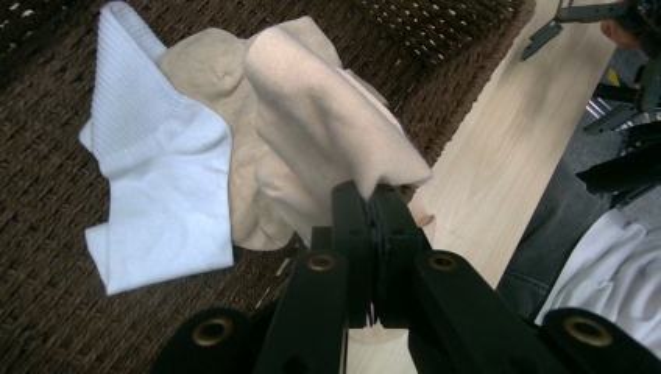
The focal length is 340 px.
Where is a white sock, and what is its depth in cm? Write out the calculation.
Location: (156, 137)
Opposite edges: (150, 30), (162, 279)
Span in pixels = √((162 − 150)² + (279 − 30)²) = 249 px
Physical span ≈ 17.8 cm
Distance from the camera = focal length × physical span ÷ span in pixels = 340 × 17.8 ÷ 249 = 24.3 cm
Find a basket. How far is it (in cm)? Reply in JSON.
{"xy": [426, 47], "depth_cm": 29.1}
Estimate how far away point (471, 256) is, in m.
0.322
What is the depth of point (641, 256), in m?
0.397
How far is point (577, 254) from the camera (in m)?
0.415
